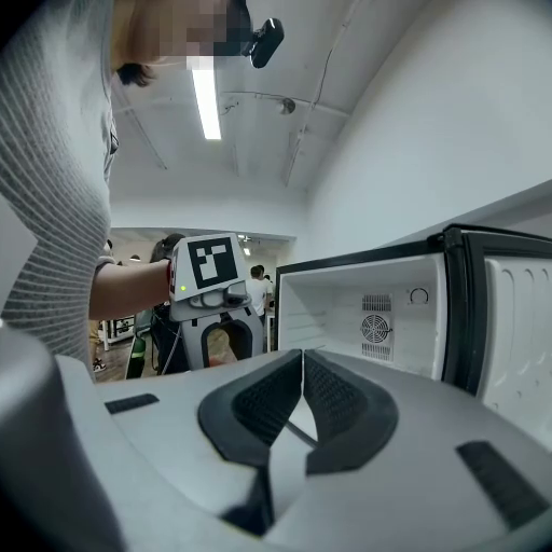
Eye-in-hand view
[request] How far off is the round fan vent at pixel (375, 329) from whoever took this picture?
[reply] 0.426 meters
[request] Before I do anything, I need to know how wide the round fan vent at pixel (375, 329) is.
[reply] 0.083 meters
